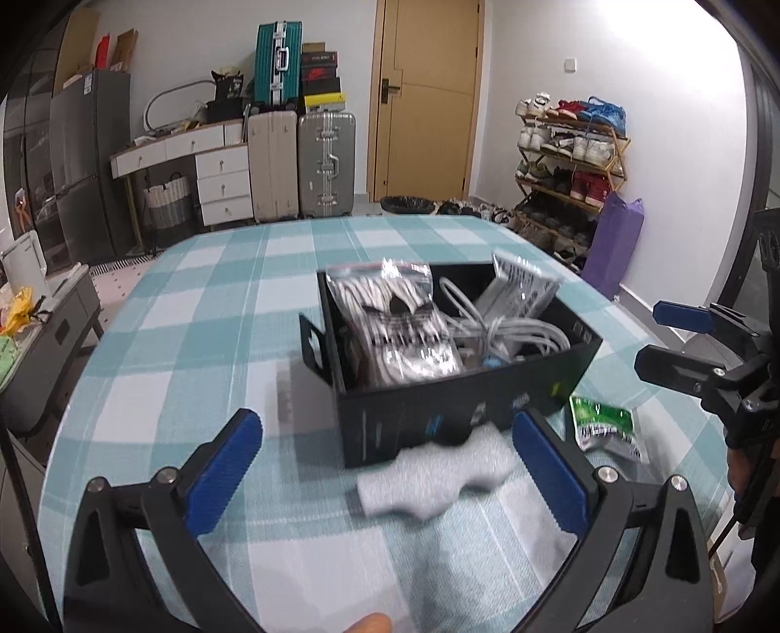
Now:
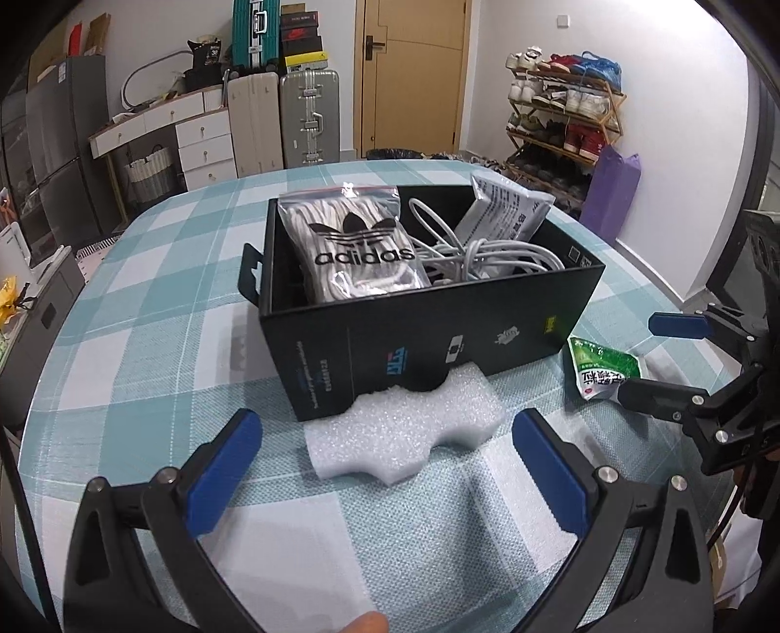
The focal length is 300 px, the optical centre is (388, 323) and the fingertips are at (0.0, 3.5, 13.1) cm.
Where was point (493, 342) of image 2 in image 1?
[509, 406]
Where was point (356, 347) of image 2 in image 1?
[406, 416]
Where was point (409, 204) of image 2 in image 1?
[440, 283]
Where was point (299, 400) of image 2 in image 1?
[352, 454]
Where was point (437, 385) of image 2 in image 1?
[463, 441]
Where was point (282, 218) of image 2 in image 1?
[332, 293]
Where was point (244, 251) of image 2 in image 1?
[301, 322]
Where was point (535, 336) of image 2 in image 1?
[542, 397]
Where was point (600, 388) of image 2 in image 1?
[595, 439]
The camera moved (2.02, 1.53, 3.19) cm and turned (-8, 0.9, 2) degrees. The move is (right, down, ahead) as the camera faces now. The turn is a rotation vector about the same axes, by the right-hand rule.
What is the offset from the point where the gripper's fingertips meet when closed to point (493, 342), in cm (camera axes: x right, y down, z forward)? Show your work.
In image 1: (509, 406)
Lens distortion: too large to triangulate
Depth ≈ 14.4 cm
Right of the camera ≈ 5.3 cm
Down from the camera ≈ 0.9 cm
Offset = (right, down, depth) − fingertips = (5.3, 0.9, 14.4) − (0.0, 3.5, 13.1) = (5.3, -2.6, 1.3) cm
Between the fingers? no
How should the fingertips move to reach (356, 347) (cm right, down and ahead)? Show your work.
In image 1: (406, 416)
Lens distortion: small
Corrected for the turn = (406, 416) rotated by (8, -0.9, -2) degrees = (403, 371)
Shift in x = 403 − 356 = 47 px
Pixels from centre = 403 − 388 = 15 px
Depth = (focal length × move right − pixels from centre × move ahead) / shift = (300 × 2.02 − 15 × 3.19) / 47 = (606 − 47.85) / 47 = 558.15 / 47 = 11.9 cm
Right of the camera = (x − centre x) × depth / focal length = (356 − 388) × 11.9 / 300 = -1.3 cm
Down from the camera = (y − centre y) × depth / focal length = (347 − 323) × 11.9 / 300 = 1.0 cm
Offset = (right, down, depth) − fingertips = (-1.3, 1.0, 11.9) − (0.0, 3.5, 13.1) = (-1.3, -2.5, -1.2) cm
Between the fingers? no
